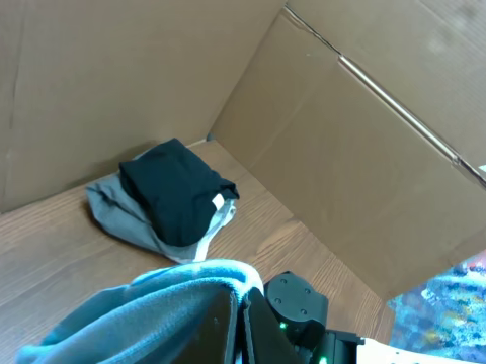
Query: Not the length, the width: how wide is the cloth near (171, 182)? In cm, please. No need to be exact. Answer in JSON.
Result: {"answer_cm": 20}
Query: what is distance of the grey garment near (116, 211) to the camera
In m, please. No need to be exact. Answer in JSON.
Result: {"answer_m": 0.68}
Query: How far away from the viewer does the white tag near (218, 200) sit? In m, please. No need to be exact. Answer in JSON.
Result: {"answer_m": 0.70}
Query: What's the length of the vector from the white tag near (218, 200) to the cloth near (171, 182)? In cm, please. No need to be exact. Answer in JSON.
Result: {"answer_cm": 10}
